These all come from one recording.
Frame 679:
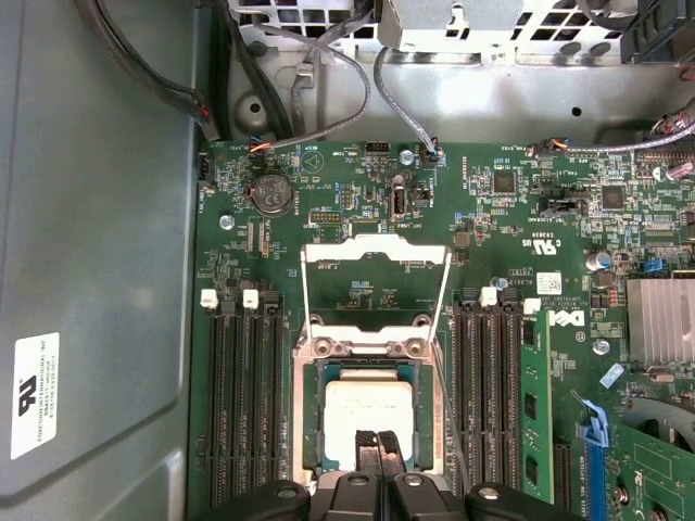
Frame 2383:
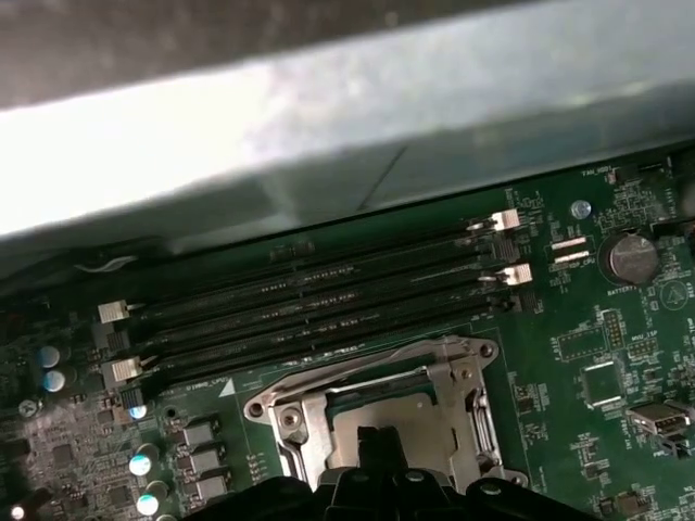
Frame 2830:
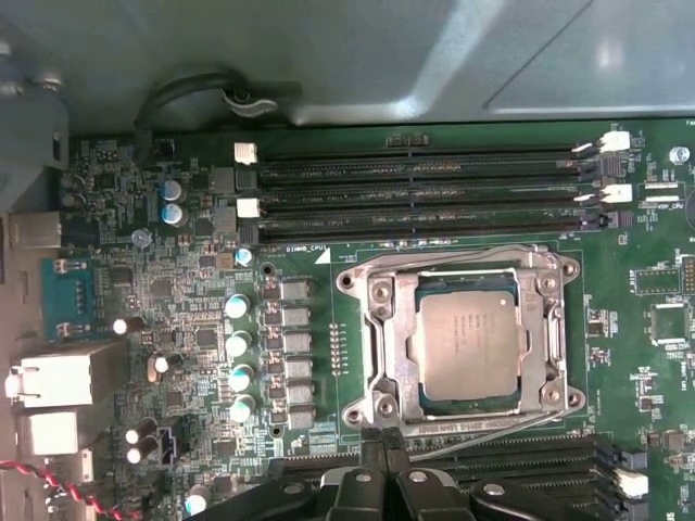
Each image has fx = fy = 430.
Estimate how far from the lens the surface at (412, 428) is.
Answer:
177 mm
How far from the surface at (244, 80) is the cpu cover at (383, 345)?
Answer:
109 mm
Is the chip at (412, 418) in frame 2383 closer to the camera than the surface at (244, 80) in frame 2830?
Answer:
no
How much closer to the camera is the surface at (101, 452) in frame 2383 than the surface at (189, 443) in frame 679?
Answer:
58 mm
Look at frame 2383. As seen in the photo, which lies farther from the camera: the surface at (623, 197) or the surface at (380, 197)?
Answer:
the surface at (623, 197)
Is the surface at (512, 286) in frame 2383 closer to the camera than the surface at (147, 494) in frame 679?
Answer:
yes
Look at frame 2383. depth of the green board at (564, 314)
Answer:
175 mm
